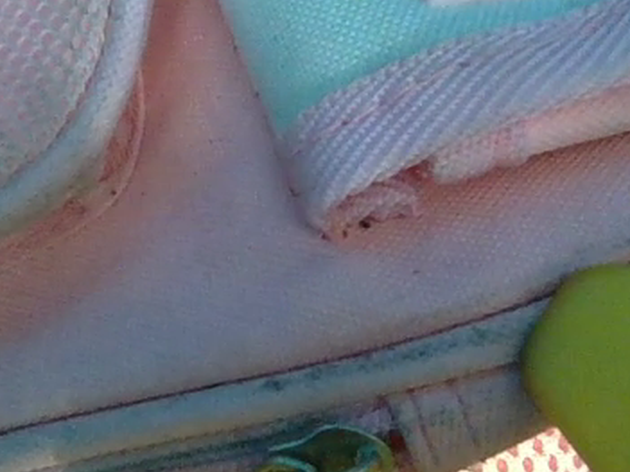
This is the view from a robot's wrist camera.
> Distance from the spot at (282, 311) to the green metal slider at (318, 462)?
1.9 cm.
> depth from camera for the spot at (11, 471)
7.9 cm.
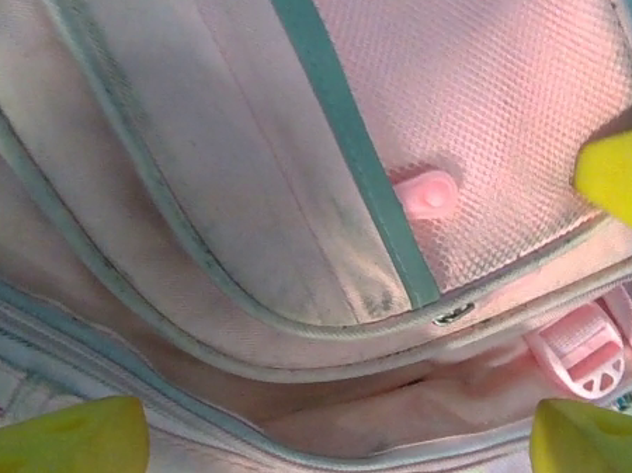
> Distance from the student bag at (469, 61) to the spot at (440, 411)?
11.2 cm.
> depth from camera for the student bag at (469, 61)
15.6 cm.
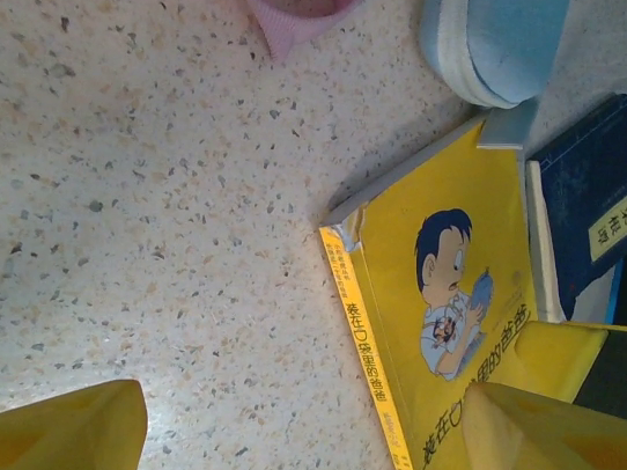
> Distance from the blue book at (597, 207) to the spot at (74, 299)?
40.0 cm.
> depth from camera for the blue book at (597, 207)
38.1 cm.
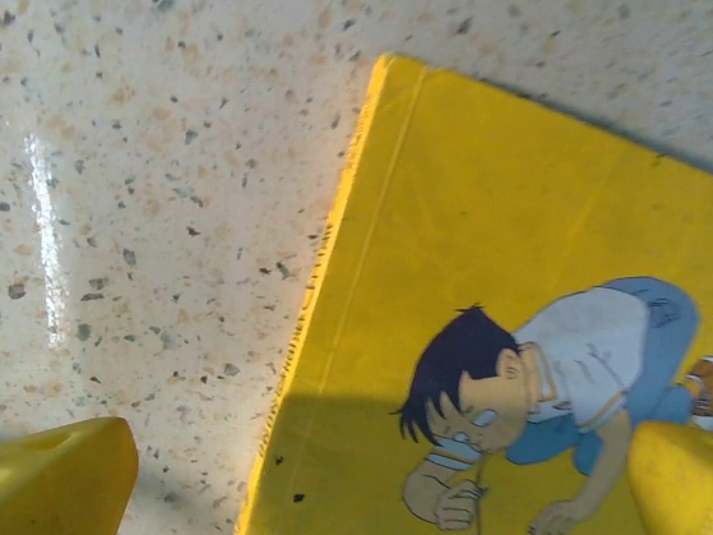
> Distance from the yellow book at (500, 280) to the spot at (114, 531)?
9.5 cm.
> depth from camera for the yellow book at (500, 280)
11.9 cm.
